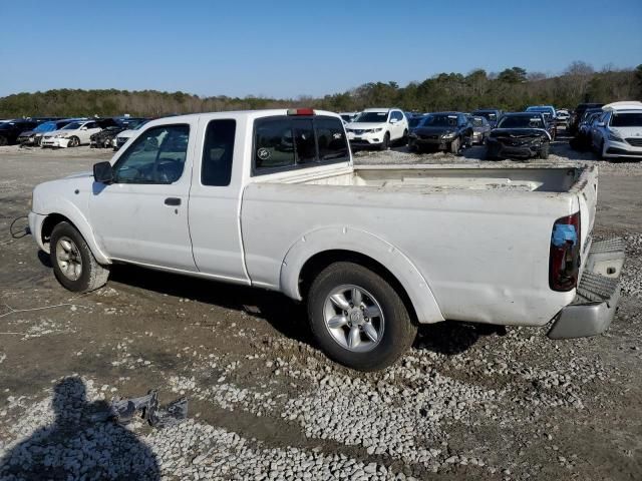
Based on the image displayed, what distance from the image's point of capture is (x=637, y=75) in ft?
161

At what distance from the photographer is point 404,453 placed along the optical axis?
121 inches

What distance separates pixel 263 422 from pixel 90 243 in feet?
9.96

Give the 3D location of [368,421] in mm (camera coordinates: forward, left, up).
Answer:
(3377, -302, -1149)

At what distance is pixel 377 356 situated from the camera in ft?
12.5

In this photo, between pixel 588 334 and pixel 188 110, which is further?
pixel 188 110

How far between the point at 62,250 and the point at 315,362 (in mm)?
3374

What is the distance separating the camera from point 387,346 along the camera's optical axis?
3756mm

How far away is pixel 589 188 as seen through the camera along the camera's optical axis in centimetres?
370

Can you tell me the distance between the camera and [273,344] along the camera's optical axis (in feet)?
14.7

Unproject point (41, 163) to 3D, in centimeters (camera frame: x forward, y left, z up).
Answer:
(2258, 1185, 325)

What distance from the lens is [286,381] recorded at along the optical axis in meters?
3.90

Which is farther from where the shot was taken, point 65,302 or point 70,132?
point 70,132

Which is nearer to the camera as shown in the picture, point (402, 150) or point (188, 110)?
point (402, 150)

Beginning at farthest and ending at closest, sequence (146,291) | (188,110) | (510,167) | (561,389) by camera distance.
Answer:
1. (188,110)
2. (146,291)
3. (510,167)
4. (561,389)

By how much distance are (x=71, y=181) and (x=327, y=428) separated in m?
3.86

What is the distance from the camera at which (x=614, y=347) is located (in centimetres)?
421

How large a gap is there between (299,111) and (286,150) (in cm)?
44

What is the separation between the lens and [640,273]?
583 cm

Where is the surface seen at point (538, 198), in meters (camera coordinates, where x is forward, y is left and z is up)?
(3.05, -1.24, 0.24)

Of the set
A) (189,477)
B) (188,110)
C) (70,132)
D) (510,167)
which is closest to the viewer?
(189,477)

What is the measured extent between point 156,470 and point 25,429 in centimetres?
103

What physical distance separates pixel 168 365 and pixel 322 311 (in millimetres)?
1311
